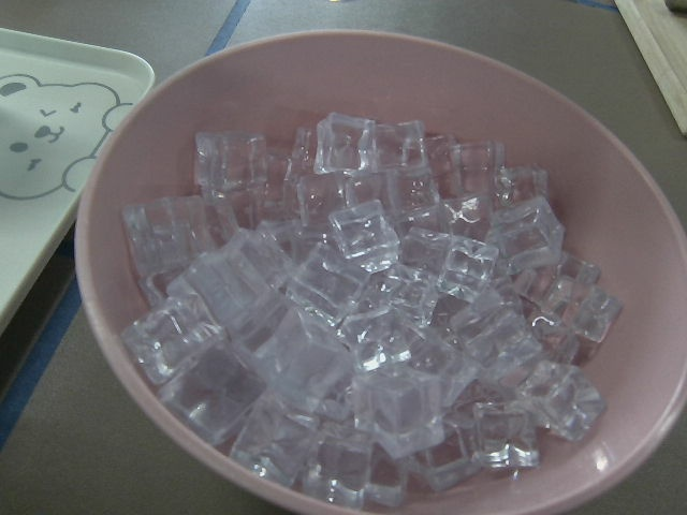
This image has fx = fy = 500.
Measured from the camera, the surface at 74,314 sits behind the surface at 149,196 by 48 millimetres.
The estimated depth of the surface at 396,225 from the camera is 215 millimetres.
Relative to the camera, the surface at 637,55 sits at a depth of 436 millimetres.
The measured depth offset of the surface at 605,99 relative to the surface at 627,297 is 200 millimetres.
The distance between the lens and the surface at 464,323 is 189 millimetres.
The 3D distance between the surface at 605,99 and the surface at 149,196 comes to 360 millimetres.
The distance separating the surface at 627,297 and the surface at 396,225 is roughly 93 millimetres.
